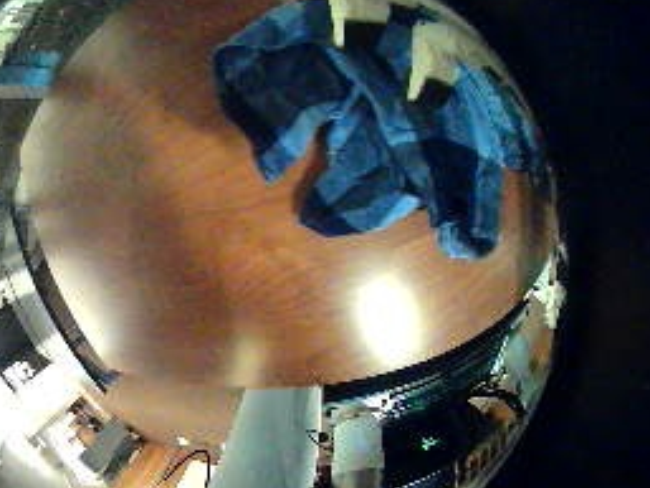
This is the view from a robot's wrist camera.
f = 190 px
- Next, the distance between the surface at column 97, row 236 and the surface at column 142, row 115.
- Approximately 16 centimetres.
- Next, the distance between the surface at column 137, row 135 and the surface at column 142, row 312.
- Approximately 22 centimetres.
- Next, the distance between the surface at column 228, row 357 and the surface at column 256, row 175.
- Approximately 20 centimetres.
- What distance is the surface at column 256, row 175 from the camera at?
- It's 14 centimetres away.
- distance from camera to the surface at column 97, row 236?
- 11 centimetres.
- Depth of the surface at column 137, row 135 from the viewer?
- The camera is 11 centimetres from the surface at column 137, row 135.
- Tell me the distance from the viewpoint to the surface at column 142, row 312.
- Looks like 15 centimetres.
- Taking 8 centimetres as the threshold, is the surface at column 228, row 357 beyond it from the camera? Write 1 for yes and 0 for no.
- 1
